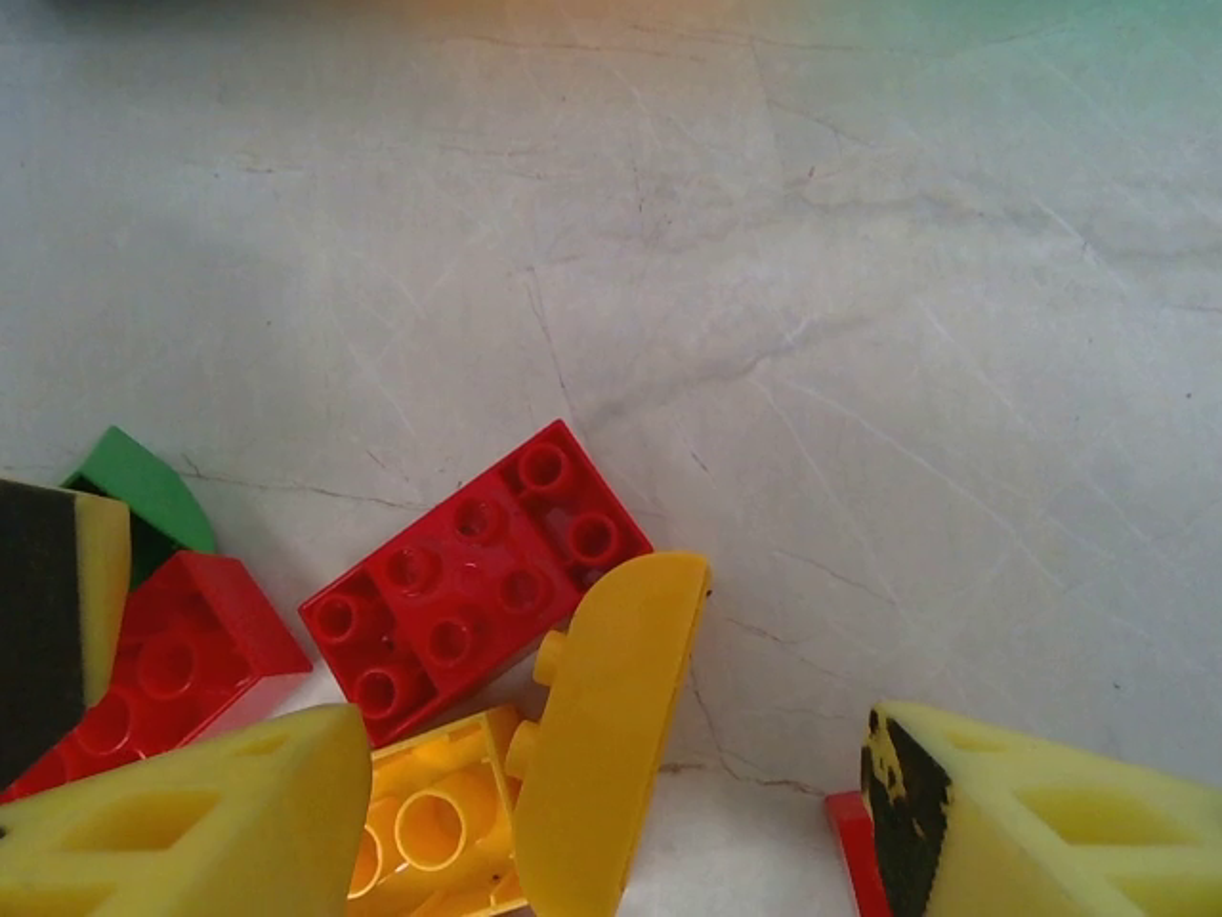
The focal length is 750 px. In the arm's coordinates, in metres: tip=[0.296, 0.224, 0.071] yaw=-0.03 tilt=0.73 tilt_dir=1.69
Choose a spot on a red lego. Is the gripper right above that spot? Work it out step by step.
Red lego: at (455, 597)
Where the gripper would land: (637, 725)
Offset right in the image: about -0.035 m
Offset up in the image: about 0.022 m
Image right, in the arm's axes = (cos(yaw), sin(yaw)) = (cos(-0.03), sin(-0.03)) = (1.000, -0.030)
Image up, in the arm's axes = (-sin(yaw), cos(yaw)) = (0.030, 1.000)
Move = offset right * image right + offset up * image up = -0.035 * (1.000, -0.030) + 0.022 * (0.030, 1.000) = (-0.034, 0.023) m
New position = tip + move = (0.296, 0.224) + (-0.034, 0.023) = (0.262, 0.247) m
Distance to move = sqrt((-0.034)^2 + 0.023^2) = 0.041 m
Lined up (within 0.02 m)? 0.041 >= 0.02, so no
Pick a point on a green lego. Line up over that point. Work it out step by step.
Green lego: at (121, 469)
Where the gripper would land: (637, 725)
Offset right in the image: about -0.111 m
Offset up in the image: about 0.051 m
Image right, in the arm's axes = (cos(yaw), sin(yaw)) = (cos(-0.03), sin(-0.03)) = (1.000, -0.030)
Image up, in the arm's axes = (-sin(yaw), cos(yaw)) = (0.030, 1.000)
Move = offset right * image right + offset up * image up = -0.111 * (1.000, -0.030) + 0.051 * (0.030, 1.000) = (-0.109, 0.054) m
New position = tip + move = (0.296, 0.224) + (-0.109, 0.054) = (0.187, 0.278) m
Distance to move = sqrt((-0.109)^2 + 0.054^2) = 0.122 m
Lined up before moving (within 0.02 m)? 0.122 >= 0.02, so no
